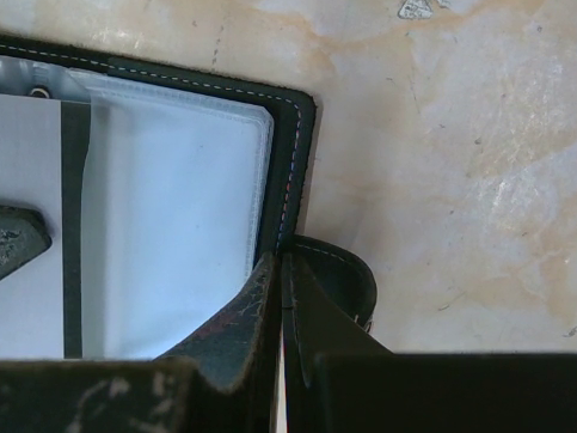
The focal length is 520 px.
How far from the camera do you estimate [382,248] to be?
0.149 m

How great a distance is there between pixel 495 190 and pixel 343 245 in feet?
0.146

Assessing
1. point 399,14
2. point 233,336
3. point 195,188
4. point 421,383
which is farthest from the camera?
point 195,188

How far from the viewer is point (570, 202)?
0.134 metres

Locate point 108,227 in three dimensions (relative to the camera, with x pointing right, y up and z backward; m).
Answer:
(-0.054, -0.003, -0.156)

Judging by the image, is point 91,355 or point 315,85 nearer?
point 315,85

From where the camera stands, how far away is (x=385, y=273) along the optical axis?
0.497 ft

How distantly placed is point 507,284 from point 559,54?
63 millimetres

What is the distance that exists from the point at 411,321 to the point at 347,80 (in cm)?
7.4

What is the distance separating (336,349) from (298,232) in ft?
0.232

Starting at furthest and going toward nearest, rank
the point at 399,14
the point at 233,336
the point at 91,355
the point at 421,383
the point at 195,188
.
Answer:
1. the point at 91,355
2. the point at 195,188
3. the point at 399,14
4. the point at 233,336
5. the point at 421,383

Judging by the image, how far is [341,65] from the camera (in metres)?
0.131

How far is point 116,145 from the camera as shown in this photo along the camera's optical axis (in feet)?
0.481

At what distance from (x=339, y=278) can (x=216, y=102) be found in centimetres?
6.1

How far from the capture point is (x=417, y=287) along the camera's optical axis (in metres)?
0.151

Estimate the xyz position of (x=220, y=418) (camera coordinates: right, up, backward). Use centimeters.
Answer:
(-0.6, -1.7, -4.5)

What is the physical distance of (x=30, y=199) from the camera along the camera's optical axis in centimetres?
14.5

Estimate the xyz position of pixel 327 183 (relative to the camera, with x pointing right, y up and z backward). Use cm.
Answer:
(1.1, 0.9, -14.4)

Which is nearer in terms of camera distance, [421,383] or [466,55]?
[421,383]

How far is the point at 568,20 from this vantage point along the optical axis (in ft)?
0.386

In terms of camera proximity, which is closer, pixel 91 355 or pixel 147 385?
pixel 147 385

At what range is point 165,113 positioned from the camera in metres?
0.140

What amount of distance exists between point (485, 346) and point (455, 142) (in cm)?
6.3
